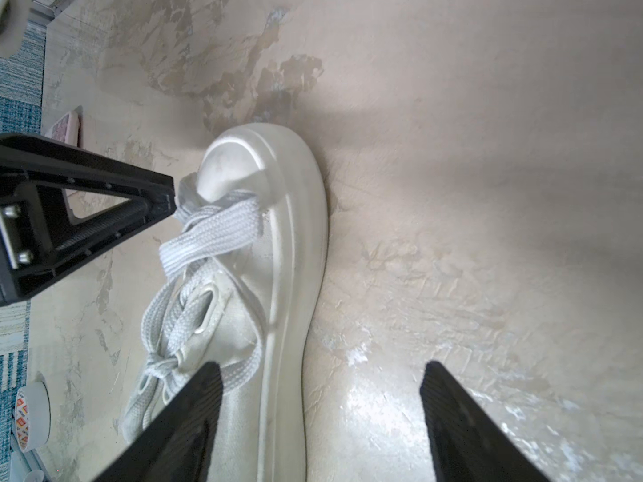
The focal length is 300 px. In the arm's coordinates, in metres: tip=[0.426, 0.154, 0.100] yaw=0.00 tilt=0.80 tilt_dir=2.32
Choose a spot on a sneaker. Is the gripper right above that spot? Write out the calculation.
Sneaker: at (230, 310)
Spot straight below the gripper: (406, 323)
Offset right in the image ~ -0.071 m
Offset up in the image ~ 0.008 m
Image right, in the arm's axes = (cos(yaw), sin(yaw)) = (cos(0.00), sin(0.00)) = (1.000, 0.000)
Image up, in the arm's axes = (-sin(yaw), cos(yaw)) = (0.000, 1.000)
Move = offset right * image right + offset up * image up = -0.071 * (1.000, 0.000) + 0.008 * (0.000, 1.000) = (-0.071, 0.008) m
New position = tip + move = (0.426, 0.154) + (-0.071, 0.008) = (0.355, 0.162) m
Length of the move = sqrt((-0.071)**2 + 0.008**2) = 0.071 m
Lined up (within 0.02 m)? 0.071 >= 0.02, so no
